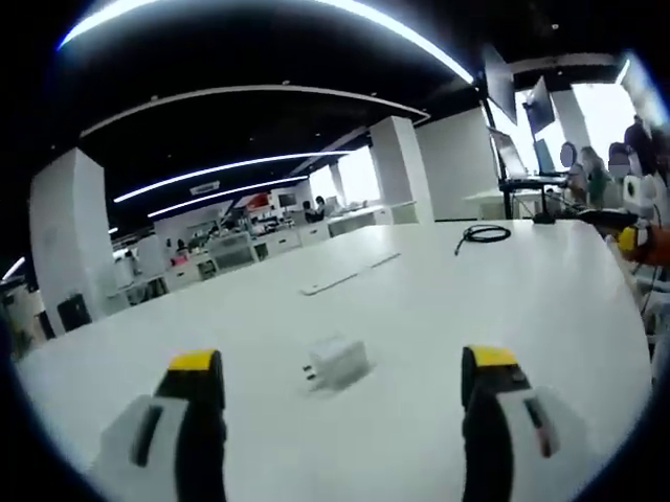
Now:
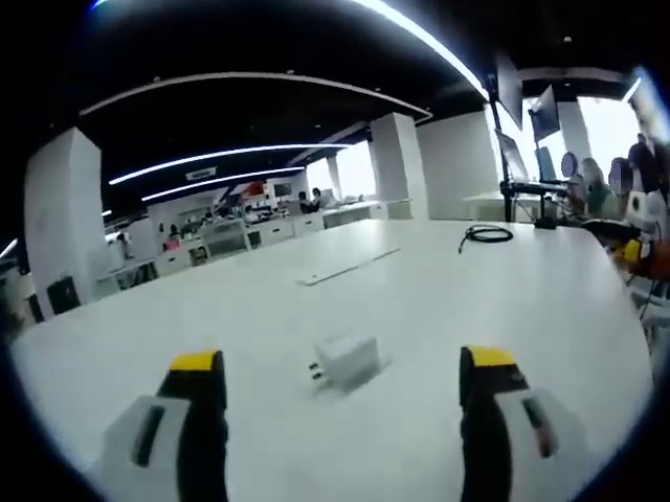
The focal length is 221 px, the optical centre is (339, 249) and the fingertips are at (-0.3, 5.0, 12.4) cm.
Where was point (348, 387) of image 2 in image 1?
[339, 387]
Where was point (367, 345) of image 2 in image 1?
[356, 347]
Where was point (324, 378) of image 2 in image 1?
[317, 379]
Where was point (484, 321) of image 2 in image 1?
[483, 321]
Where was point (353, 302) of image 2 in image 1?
[350, 309]
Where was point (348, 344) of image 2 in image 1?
[338, 346]
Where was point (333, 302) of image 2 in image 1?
[331, 310]
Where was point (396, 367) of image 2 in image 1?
[388, 368]
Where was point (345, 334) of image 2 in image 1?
[336, 337]
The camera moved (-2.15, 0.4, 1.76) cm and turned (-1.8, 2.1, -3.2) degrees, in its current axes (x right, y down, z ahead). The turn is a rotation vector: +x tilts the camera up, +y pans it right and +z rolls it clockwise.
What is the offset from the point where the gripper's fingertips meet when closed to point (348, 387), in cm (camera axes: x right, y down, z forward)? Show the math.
In image 1: (339, 387)
Lens distortion: too large to triangulate
Depth by eye ~ 17.0 cm
Right of the camera ~ 0.8 cm
Down from the camera ~ 12.3 cm
Offset = (right, down, depth) - fingertips = (0.8, 12.3, 17.0) - (-0.3, 5.0, 12.4) = (1.1, 7.3, 4.6) cm
Between the fingers? no
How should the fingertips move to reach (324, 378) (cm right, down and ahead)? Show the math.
In image 1: (317, 379)
Lens distortion: significant, but it mostly cancels in the depth
Without the rotation = (317, 379) rotated by (1.8, -2.1, 3.2) degrees = (302, 369)
Shift in x = 302 - 324 = -22 px
Pixels from centre = 302 - 339 = -37 px
Depth = (focal length * move right - pixels from centre * move ahead) / shift = (221 * (-2.15) - (-37) * 1.76) / (-22) = (-475.15 - (-65.12)) / (-22) = -410.03 / (-22) = 18.6 cm
Right of the camera ~ -1.4 cm
Down from the camera ~ 12.3 cm
Offset = (right, down, depth) - fingertips = (-1.4, 12.3, 18.6) - (-0.3, 5.0, 12.4) = (-1.1, 7.3, 6.2) cm
Between the fingers? no
